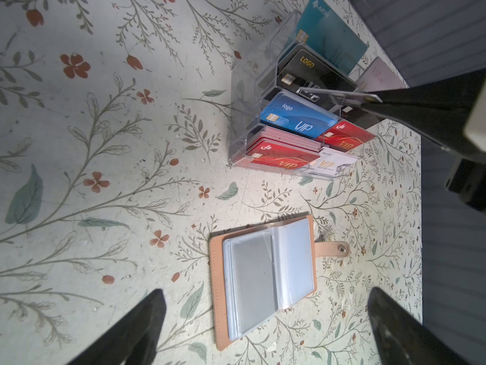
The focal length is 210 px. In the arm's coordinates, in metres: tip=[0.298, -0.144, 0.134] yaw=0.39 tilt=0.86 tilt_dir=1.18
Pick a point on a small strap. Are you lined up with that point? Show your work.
Small strap: at (337, 248)
Spot straight below the gripper: (178, 253)
Error right in the image: about 0.217 m
Error up in the image: about -0.019 m, ignoring height (the point only appears above the landing spot because of the viewpoint)
Image right, in the arm's axes = (cos(yaw), sin(yaw)) = (cos(0.39), sin(0.39)) = (0.925, 0.380)
Image up, in the arm's axes = (-sin(yaw), cos(yaw)) = (-0.380, 0.925)
Move = error right * image right + error up * image up = 0.217 * (0.925, 0.380) + (-0.019) * (-0.380, 0.925) = (0.208, 0.065) m
Goal = tip + move = (0.298, -0.144) + (0.208, 0.065) = (0.506, -0.079) m
Length of the move = sqrt(0.208^2 + 0.065^2) = 0.218 m
Lined up (within 0.02 m)? 0.218 >= 0.02, so no
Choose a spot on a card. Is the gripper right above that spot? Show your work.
Card: at (292, 114)
Spot straight below the gripper: (178, 253)
Error right in the image: about 0.082 m
Error up in the image: about 0.124 m
Image right, in the arm's axes = (cos(yaw), sin(yaw)) = (cos(0.39), sin(0.39)) = (0.925, 0.380)
Image up, in the arm's axes = (-sin(yaw), cos(yaw)) = (-0.380, 0.925)
Move = error right * image right + error up * image up = 0.082 * (0.925, 0.380) + 0.124 * (-0.380, 0.925) = (0.029, 0.146) m
Goal = tip + move = (0.298, -0.144) + (0.029, 0.146) = (0.327, 0.002) m
Length of the move = sqrt(0.029^2 + 0.146^2) = 0.149 m
Lined up (within 0.02 m)? 0.149 >= 0.02, so no
